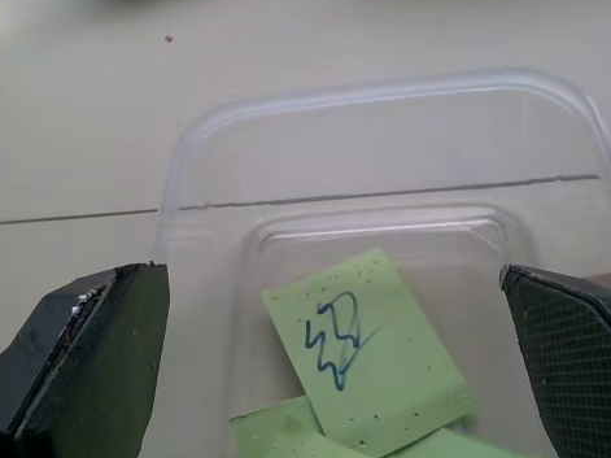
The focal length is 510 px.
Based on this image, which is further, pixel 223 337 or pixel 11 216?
pixel 11 216

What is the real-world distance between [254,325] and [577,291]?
0.455ft

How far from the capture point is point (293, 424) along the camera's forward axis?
0.166 meters

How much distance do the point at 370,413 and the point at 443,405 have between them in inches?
0.93

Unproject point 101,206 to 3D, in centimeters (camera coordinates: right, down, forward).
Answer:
(-10.2, -1.1, 25.1)

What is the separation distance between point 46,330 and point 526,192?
0.197 metres

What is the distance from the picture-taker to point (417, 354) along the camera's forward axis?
17.6 centimetres

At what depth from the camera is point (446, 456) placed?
0.155 meters

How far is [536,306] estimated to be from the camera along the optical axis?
0.091 m

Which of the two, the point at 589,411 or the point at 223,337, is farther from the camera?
the point at 223,337

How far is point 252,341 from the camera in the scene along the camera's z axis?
19.6 cm

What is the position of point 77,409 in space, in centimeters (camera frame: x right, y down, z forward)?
(-2.7, 2.2, 5.9)

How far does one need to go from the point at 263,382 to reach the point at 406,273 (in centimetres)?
6.9

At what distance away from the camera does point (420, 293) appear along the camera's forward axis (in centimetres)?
19.6

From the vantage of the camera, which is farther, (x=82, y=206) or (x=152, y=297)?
(x=82, y=206)

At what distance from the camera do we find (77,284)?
7.8 cm

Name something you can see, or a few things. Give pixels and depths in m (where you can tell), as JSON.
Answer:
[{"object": "green note", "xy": [366, 353], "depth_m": 0.177}, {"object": "clear box", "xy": [204, 162]}]

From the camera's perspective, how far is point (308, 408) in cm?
17.1
